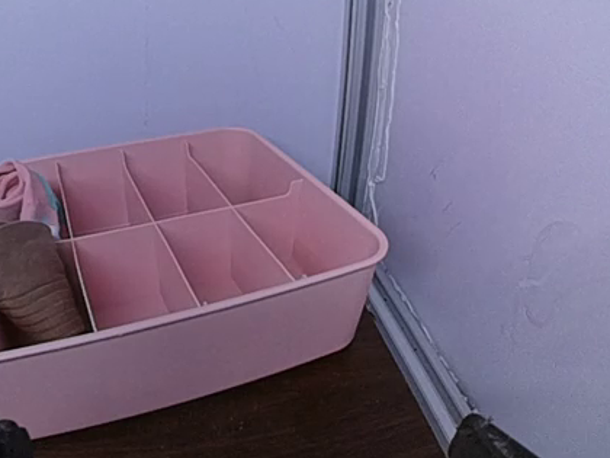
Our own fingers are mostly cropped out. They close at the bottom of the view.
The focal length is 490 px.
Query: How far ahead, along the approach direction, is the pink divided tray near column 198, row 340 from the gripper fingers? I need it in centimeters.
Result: 13 cm
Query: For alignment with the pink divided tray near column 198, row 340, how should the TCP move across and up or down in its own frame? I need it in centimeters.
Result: 2 cm left; 9 cm down
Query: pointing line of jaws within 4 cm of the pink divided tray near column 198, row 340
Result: no
